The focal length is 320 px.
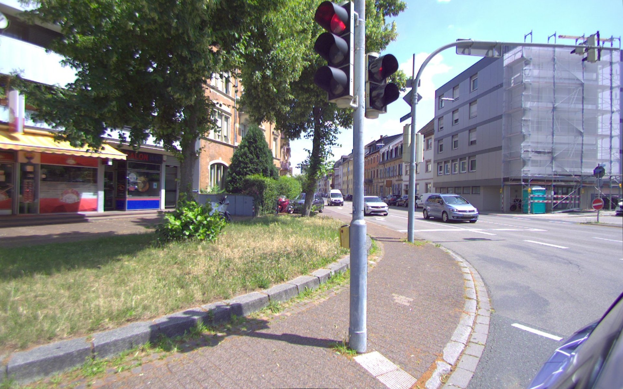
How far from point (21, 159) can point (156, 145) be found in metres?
7.81

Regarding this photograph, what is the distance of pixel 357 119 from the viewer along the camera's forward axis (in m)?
3.04

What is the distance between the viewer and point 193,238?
6993 millimetres

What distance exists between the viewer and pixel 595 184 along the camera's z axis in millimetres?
28727

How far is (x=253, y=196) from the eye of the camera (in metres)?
18.4

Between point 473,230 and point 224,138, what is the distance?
1668 cm

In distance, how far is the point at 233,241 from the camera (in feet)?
22.2

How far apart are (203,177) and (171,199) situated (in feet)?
7.98

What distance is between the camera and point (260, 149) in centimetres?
2161

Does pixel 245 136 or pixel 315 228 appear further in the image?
pixel 245 136

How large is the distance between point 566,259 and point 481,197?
2799 centimetres

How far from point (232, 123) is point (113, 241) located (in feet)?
56.7

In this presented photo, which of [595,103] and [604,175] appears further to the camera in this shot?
[595,103]

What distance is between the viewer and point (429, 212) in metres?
19.9

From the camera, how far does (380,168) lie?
68.0 meters

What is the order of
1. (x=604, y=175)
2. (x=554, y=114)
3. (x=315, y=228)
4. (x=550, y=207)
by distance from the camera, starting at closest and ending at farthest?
1. (x=315, y=228)
2. (x=604, y=175)
3. (x=554, y=114)
4. (x=550, y=207)

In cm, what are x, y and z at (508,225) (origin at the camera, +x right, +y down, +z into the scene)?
(982, 164, 1573)

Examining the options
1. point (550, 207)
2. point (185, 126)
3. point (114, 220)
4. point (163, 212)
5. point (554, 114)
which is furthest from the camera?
point (550, 207)

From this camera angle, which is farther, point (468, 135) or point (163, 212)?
point (468, 135)

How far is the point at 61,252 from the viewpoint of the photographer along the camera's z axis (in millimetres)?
6040

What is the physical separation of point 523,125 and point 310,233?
2553 cm

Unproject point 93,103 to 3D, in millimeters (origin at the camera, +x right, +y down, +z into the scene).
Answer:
(-3629, -1429, 5470)

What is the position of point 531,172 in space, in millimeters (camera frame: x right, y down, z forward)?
(20001, -1586, 28735)
